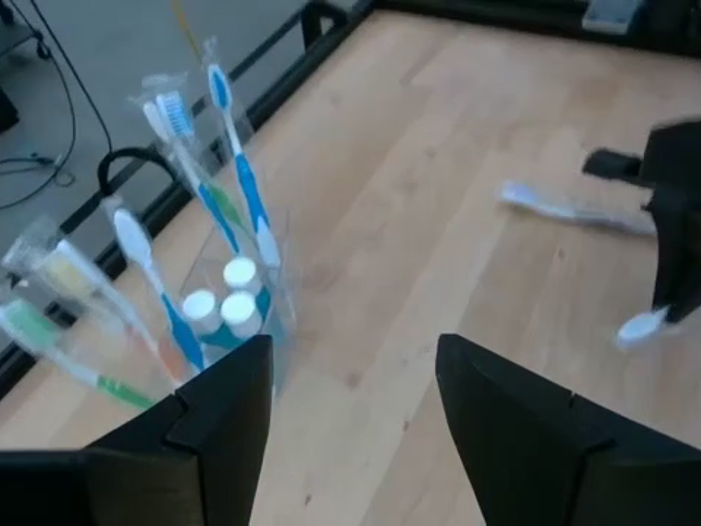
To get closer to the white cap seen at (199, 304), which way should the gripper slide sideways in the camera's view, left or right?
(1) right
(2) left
2
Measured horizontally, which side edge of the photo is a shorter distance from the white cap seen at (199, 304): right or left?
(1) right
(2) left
2
